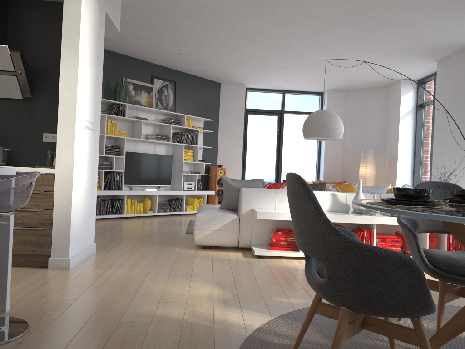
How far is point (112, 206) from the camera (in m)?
7.07
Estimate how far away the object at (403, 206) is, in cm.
174.4
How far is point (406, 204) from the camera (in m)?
1.73
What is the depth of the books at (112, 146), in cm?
713.8
